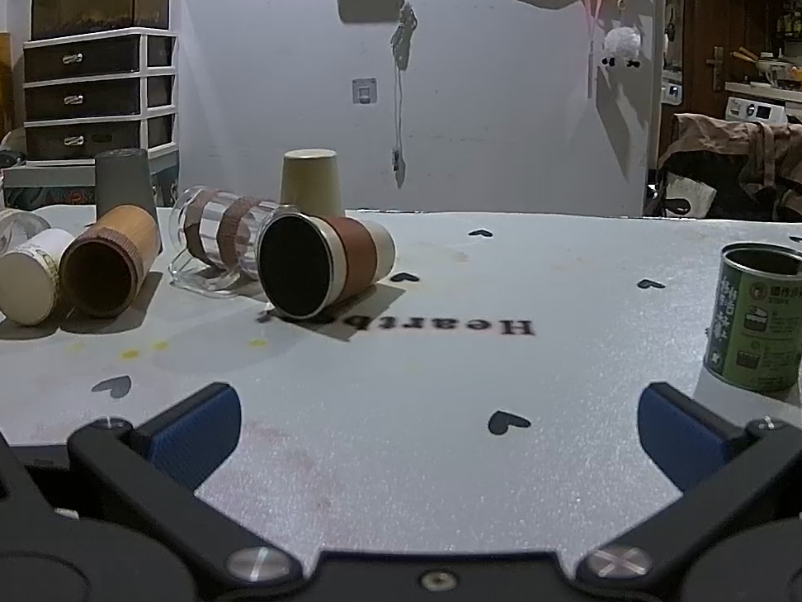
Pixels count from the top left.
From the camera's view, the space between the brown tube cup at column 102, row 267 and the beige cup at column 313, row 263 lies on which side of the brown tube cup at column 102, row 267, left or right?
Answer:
right
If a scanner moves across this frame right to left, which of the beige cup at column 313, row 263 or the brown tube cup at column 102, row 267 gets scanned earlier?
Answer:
the beige cup
